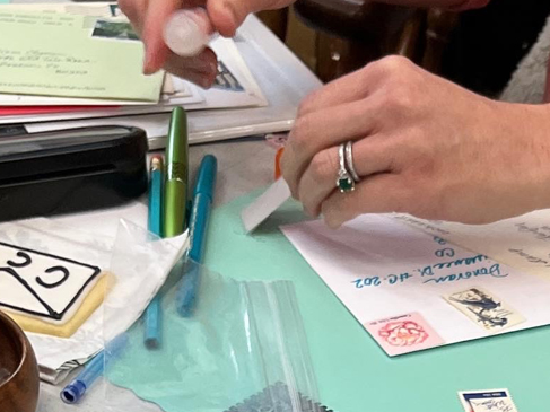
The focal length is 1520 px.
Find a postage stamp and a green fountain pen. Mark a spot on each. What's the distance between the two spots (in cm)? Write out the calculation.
Postage stamp: pixel (403, 334), depth ≈ 74.6 cm
Green fountain pen: pixel (176, 174), depth ≈ 84.2 cm
Difference across the image ≈ 13.7 cm
Depth difference = 84.2 - 74.6 = 9.6 cm
Distance = √(difference across the image² + depth difference²) = √(13.7² + 9.6²) = 16.7 cm
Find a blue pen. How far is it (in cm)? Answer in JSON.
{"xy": [156, 230], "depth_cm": 81.1}
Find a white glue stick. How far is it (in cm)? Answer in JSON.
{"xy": [188, 32], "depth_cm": 81.4}
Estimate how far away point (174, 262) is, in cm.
77.8
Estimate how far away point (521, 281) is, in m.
0.779
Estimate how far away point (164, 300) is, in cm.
76.1
